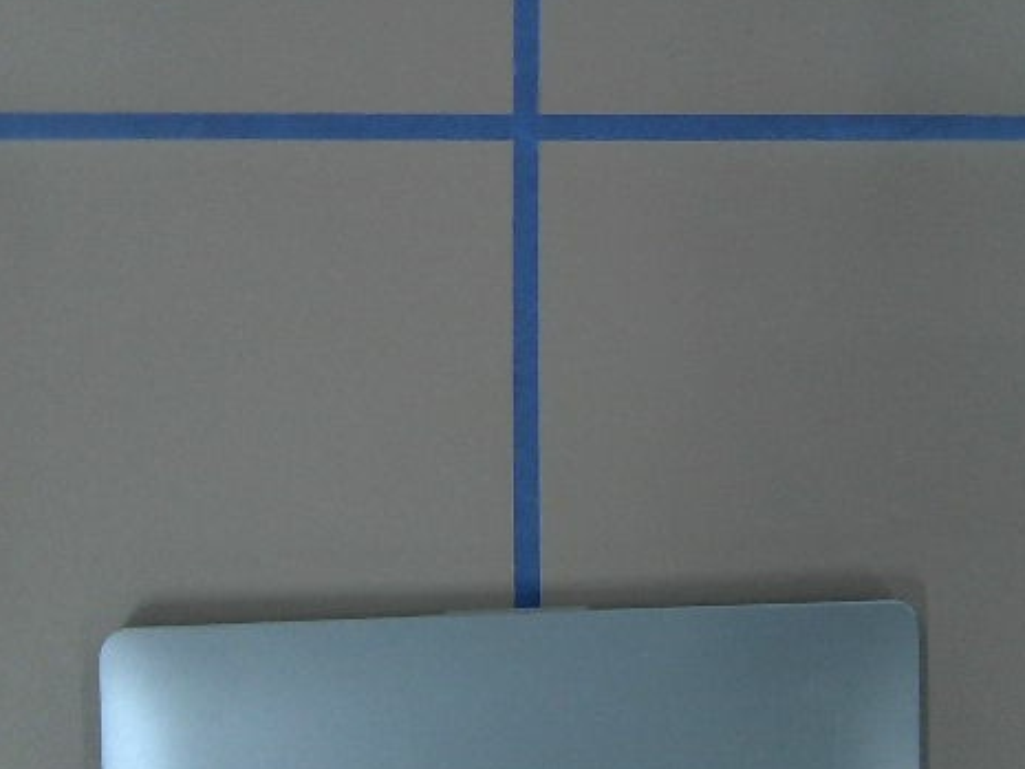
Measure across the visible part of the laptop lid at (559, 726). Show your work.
True span ≈ 29.6 cm
Edges: (102, 726), (918, 726)
Apparent span = 918 - 102 = 816 px
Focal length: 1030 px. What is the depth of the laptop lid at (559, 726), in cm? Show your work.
Depth = focal length × true span / apparent span = 1030 × 29.6 / 816 = 37.4 cm
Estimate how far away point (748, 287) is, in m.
0.39
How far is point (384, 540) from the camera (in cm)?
38.0
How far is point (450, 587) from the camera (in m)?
0.38
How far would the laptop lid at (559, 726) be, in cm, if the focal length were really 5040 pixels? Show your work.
Depth = focal length × true span / apparent span = 5040 × 29.6 / 816 = 182.8 cm
